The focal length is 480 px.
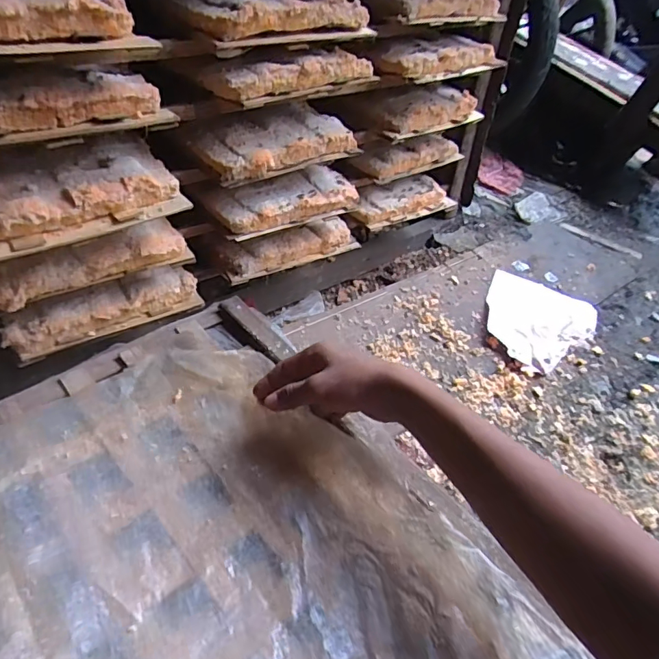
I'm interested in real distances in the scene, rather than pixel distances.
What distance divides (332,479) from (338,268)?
533 millimetres

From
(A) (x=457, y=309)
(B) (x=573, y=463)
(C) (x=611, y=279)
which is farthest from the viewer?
(C) (x=611, y=279)

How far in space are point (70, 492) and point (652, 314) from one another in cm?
105.3

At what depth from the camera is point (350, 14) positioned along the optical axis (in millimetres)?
574

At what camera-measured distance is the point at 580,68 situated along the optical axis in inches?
54.02

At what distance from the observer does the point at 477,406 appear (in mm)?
751

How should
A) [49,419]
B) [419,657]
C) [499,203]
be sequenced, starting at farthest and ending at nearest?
[499,203] > [49,419] > [419,657]

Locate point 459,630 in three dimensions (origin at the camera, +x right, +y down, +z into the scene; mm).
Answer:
(98, 227, 362)

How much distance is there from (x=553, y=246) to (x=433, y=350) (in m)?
0.505

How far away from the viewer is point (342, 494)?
17.13 inches

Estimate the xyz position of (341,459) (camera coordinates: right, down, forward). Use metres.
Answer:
(0.011, 0.124, 0.455)

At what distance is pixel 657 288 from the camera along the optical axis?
41.06 inches

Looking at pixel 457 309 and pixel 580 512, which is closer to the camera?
pixel 580 512

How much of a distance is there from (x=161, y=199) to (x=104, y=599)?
385 millimetres

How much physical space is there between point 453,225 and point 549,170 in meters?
0.602

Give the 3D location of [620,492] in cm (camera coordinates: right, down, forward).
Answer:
(40.2, 22.5, 66.3)

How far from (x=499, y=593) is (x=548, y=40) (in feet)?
4.525

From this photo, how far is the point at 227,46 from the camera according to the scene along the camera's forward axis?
1.641 feet

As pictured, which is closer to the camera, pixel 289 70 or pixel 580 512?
pixel 580 512

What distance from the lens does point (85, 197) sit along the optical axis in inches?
18.77

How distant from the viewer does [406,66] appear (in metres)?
0.686

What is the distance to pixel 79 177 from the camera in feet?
1.646

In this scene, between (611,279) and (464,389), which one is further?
(611,279)
